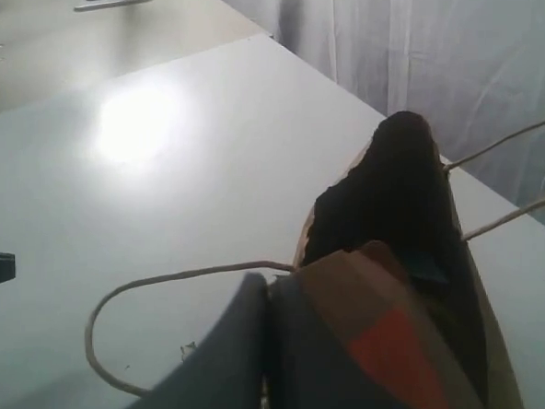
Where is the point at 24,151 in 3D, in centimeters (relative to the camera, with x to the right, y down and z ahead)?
(-45.0, -9.6, 82.6)

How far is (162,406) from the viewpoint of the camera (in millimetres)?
63

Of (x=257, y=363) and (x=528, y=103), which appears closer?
(x=257, y=363)

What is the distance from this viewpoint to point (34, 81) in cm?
102.7

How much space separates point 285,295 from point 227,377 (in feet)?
0.111

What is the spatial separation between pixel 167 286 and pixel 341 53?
69.9cm

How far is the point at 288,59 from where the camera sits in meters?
1.010

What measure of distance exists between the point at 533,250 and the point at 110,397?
1.695ft

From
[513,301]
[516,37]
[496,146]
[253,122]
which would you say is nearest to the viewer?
[513,301]

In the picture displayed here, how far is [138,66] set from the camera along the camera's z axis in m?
1.051

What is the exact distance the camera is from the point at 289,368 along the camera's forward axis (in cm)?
7.7

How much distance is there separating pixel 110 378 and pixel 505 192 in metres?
0.644

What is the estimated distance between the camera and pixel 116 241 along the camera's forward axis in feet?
2.118

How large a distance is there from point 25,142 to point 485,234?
794 mm

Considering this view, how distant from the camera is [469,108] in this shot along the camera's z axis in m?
0.752

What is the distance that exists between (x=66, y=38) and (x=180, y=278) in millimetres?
938

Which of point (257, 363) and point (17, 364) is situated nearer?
point (257, 363)

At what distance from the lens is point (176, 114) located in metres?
0.883

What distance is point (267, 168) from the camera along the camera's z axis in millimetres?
732

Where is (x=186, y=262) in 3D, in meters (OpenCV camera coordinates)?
(-0.114, 0.078, 0.606)

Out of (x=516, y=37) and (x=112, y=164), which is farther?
(x=112, y=164)

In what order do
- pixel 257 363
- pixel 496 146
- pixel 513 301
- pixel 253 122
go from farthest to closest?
pixel 253 122
pixel 496 146
pixel 513 301
pixel 257 363

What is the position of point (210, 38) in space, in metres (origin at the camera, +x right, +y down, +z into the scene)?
(-0.158, -0.423, 1.142)
